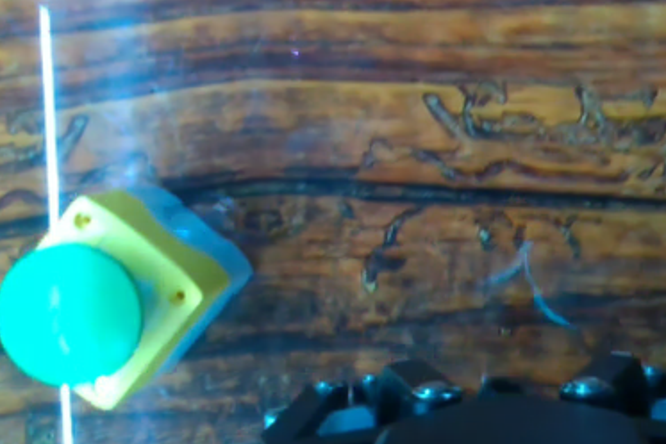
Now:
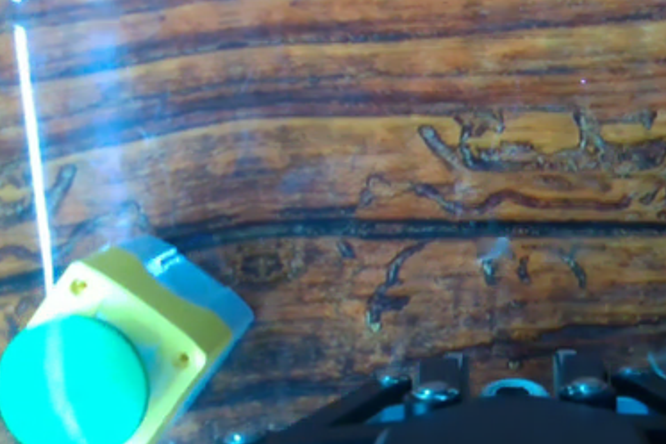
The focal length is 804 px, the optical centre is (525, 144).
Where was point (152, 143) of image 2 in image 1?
[163, 98]
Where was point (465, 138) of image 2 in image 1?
[468, 107]
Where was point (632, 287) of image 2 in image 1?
[627, 261]
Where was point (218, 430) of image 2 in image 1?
[210, 383]
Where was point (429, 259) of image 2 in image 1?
[427, 223]
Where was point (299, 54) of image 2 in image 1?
[311, 19]
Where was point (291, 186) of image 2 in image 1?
[296, 145]
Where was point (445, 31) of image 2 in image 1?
[455, 3]
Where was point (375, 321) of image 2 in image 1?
[371, 281]
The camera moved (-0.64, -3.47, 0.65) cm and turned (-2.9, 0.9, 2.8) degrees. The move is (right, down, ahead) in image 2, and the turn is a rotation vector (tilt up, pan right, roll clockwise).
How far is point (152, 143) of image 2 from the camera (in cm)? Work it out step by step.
Same point in image 1: (163, 98)
Lens distortion: small
With the camera's turn undone = (163, 98) rotated by (2.9, -0.9, -2.8) degrees = (144, 75)
Disparity in y = 75 - 143 = -68 px
Pixels from centre = 75 - 144 = -69 px
Depth = (focal length * move down - pixels from centre * move ahead) / disparity = (804 * (-3.47) - (-69) * 0.65) / (-68) = (-2789.88 - (-44.85)) / (-68) = -2745.03 / (-68) = 40.4 cm
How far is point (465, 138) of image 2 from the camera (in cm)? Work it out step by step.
Same point in image 1: (468, 107)
Lens distortion: small
With the camera's turn undone = (468, 107) rotated by (2.9, -0.9, -2.8) degrees = (452, 69)
Disparity in y = 69 - 138 = -69 px
Pixels from centre = 69 - 144 = -75 px
Depth = (focal length * move down - pixels from centre * move ahead) / disparity = (804 * (-3.47) - (-75) * 0.65) / (-69) = (-2789.88 - (-48.75)) / (-69) = -2741.13 / (-69) = 39.7 cm
